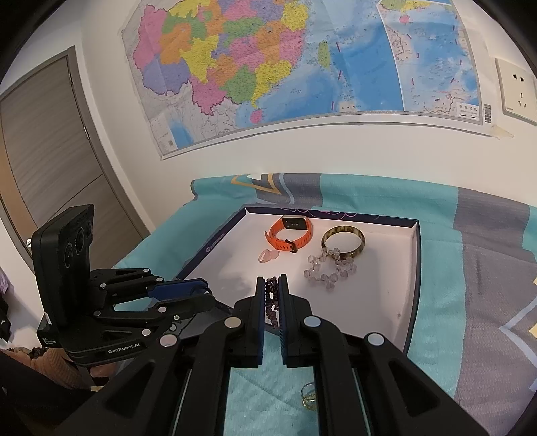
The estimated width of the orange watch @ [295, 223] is 67 mm.
